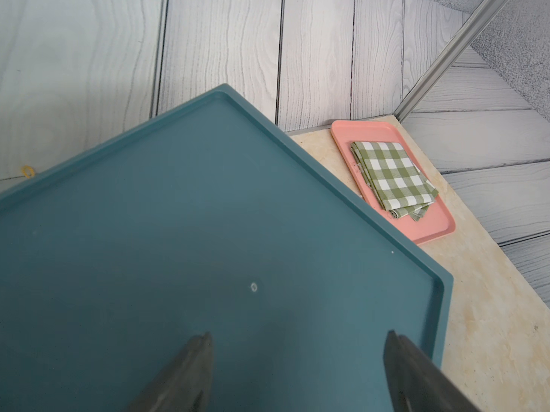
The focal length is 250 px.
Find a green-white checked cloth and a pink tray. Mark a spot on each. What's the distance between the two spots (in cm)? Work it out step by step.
Green-white checked cloth: pixel (404, 192), depth ≈ 53.1 cm
Pink tray: pixel (437, 225), depth ≈ 54.1 cm
Gap across the image ≈ 9.9 cm
Depth gap = 54.1 − 53.1 = 1.0 cm
Total distance = √(gap across the image² + depth gap²) = √(9.9² + 1.0²) = 10.0 cm
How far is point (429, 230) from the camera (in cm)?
52.5
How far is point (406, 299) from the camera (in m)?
0.153
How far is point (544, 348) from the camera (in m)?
0.492
